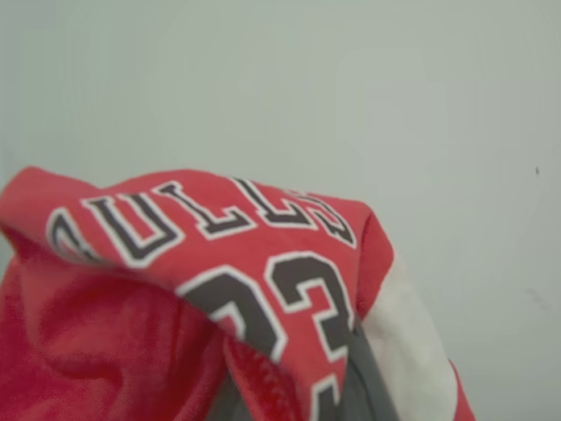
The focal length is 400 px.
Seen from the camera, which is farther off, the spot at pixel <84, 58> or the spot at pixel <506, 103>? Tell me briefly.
My answer is the spot at pixel <84, 58>.

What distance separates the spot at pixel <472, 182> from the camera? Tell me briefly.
Approximately 18.8 inches.

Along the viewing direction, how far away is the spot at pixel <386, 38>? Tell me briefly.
Maybe 19.7 inches.

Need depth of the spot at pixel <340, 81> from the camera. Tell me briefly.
I'd say 21.2 inches.

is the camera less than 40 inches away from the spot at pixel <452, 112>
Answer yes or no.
yes

